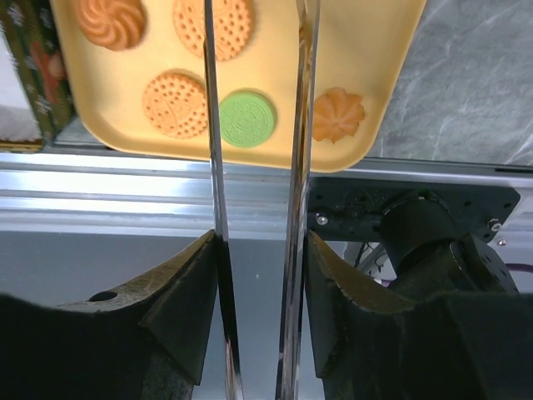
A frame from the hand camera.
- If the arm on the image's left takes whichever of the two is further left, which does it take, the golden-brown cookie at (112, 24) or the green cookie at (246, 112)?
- The golden-brown cookie.
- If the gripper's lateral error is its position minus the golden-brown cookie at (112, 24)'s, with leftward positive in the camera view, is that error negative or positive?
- Negative.
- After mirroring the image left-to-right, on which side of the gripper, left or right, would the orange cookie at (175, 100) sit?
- Right.
